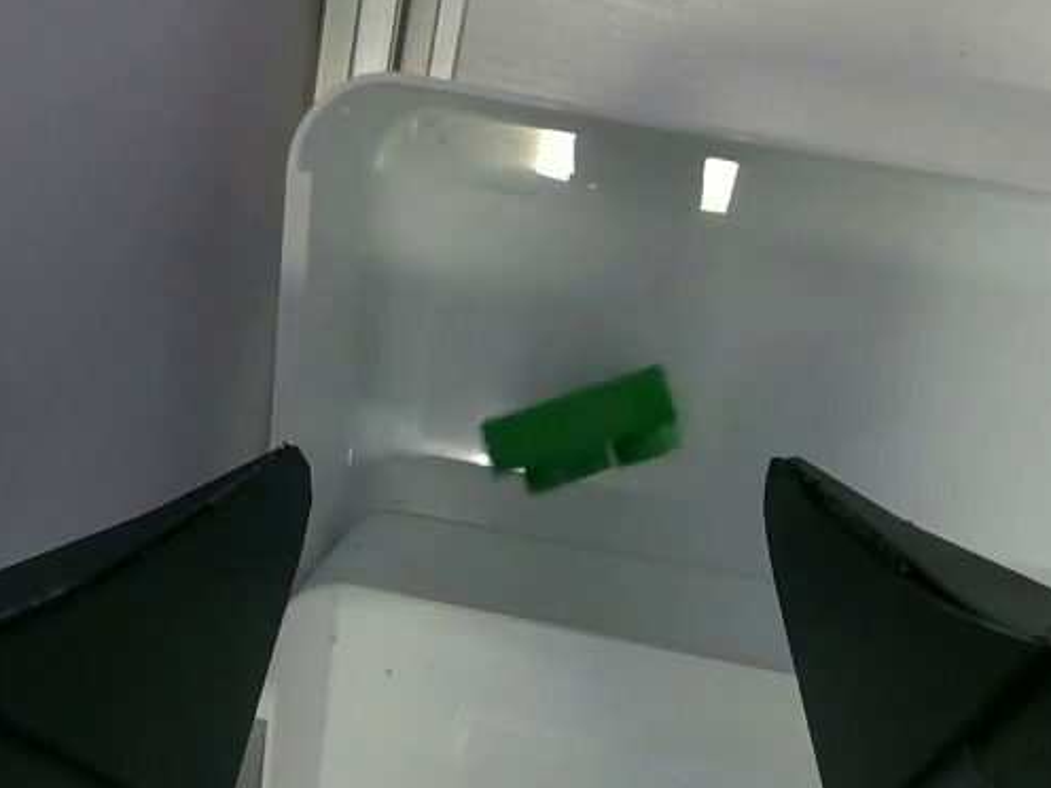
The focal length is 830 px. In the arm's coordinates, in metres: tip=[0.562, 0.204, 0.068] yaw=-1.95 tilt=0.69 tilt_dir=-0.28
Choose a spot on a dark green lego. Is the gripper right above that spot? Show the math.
Dark green lego: at (619, 422)
Spot straight below the gripper: (556, 416)
Offset right in the image ≈ 0.014 m
Offset up in the image ≈ -0.002 m
Image right, in the arm's axes = (cos(yaw), sin(yaw)) = (cos(-1.95), sin(-1.95)) = (-0.370, -0.929)
Image up, in the arm's axes = (-sin(yaw), cos(yaw)) = (0.929, -0.370)
Move = offset right × image right + offset up × image up = 0.014 × (-0.370, -0.929) + (-0.002) × (0.929, -0.370) = (-0.007, -0.012) m
Goal = tip + move = (0.562, 0.204) + (-0.007, -0.012) = (0.555, 0.192) m
Distance to move = √((-0.007)² + (-0.012)²) = 0.014 m
Lined up (within 0.02 m)? 0.014 < 0.02, so yes
